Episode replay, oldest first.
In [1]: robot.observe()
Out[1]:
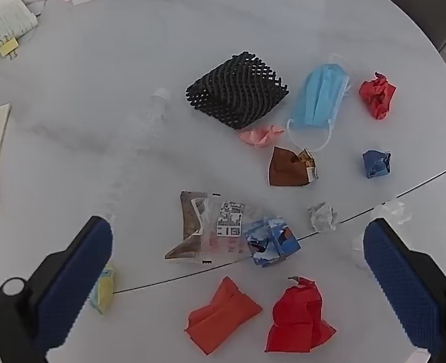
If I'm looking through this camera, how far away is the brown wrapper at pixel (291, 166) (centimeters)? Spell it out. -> Forty centimetres.
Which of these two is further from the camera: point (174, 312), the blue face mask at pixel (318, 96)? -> The blue face mask at pixel (318, 96).
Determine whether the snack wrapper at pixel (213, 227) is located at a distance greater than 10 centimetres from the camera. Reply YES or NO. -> YES.
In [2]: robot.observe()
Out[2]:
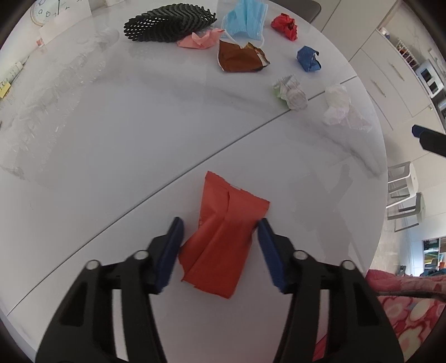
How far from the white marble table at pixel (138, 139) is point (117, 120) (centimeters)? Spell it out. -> Four centimetres.
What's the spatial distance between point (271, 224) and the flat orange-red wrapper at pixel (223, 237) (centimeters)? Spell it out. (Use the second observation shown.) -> Five centimetres.
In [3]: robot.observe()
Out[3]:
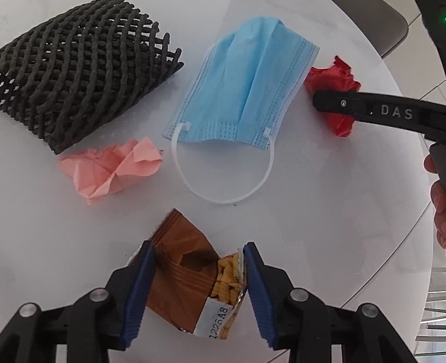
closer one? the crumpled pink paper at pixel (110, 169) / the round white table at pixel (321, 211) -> The crumpled pink paper.
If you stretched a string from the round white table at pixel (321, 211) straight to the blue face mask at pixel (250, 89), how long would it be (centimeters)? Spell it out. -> Ten centimetres.
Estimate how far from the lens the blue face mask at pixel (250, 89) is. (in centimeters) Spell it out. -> Fourteen centimetres.
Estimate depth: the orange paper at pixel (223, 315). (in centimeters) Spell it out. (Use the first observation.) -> Thirty-two centimetres.
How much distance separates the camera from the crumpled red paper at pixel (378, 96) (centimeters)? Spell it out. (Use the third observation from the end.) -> Forty-three centimetres.
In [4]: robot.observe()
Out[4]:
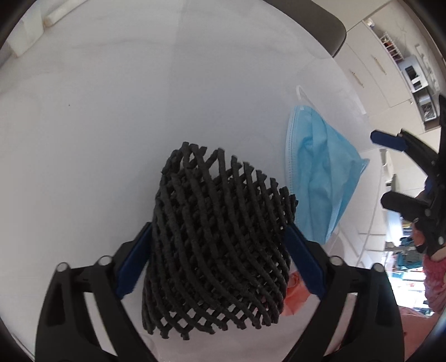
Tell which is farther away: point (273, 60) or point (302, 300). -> Point (273, 60).
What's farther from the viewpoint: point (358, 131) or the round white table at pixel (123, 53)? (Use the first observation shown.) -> The round white table at pixel (123, 53).
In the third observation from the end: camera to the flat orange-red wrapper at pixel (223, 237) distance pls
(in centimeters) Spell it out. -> Eleven centimetres.
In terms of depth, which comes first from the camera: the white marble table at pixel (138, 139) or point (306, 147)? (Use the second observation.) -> The white marble table at pixel (138, 139).
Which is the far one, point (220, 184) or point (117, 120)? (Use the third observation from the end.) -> Point (117, 120).
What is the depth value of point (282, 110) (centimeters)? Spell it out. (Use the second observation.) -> Seventeen centimetres.
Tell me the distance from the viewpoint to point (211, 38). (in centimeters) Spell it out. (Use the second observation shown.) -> Seventeen centimetres.
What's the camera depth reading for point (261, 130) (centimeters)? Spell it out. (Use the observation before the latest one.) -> Sixteen centimetres.
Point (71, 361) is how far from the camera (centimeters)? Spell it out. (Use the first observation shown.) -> Thirty-one centimetres.
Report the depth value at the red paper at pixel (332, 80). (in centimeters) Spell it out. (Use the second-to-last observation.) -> Eighteen centimetres.
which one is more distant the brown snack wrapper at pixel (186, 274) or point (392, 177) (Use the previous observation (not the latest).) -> Point (392, 177).
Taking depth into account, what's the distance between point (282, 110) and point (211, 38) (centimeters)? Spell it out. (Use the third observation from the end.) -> Fourteen centimetres.
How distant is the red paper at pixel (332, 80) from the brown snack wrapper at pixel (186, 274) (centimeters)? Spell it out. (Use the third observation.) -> Nineteen centimetres.
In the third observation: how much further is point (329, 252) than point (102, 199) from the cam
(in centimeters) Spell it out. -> Four centimetres.
